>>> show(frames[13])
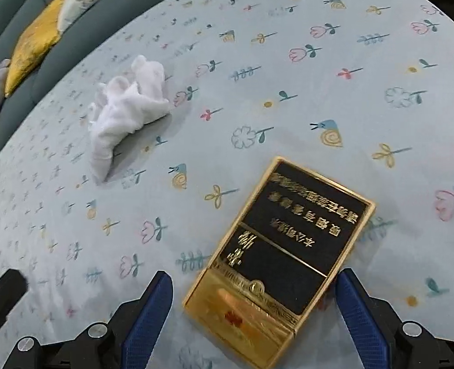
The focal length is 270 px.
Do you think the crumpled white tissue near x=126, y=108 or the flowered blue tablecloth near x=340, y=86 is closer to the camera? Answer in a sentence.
The flowered blue tablecloth is in front.

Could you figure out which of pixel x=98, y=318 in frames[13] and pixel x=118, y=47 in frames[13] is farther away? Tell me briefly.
Pixel x=118, y=47 in frames[13], by depth.

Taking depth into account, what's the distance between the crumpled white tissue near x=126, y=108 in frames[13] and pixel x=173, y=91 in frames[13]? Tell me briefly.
About 46 mm apart.

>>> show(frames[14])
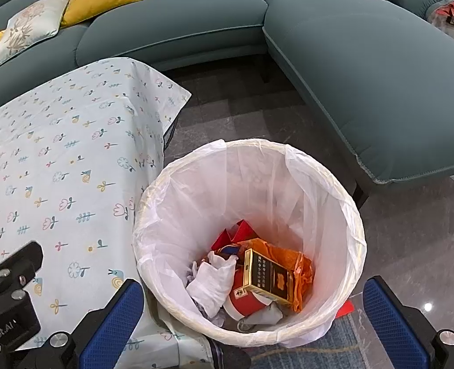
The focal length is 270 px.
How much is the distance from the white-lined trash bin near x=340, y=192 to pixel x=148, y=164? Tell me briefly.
Somewhere around 254 mm.

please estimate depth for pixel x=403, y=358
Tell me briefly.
About 61 mm.

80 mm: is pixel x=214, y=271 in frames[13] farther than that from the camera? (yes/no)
Yes.

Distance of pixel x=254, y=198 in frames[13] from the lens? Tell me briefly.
133 mm.

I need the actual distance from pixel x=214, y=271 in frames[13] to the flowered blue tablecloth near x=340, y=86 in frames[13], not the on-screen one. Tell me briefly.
127 mm

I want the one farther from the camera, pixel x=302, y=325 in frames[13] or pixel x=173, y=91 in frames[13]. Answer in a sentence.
Pixel x=173, y=91 in frames[13] lies farther out.

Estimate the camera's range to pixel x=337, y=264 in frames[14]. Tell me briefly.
Approximately 292 mm.

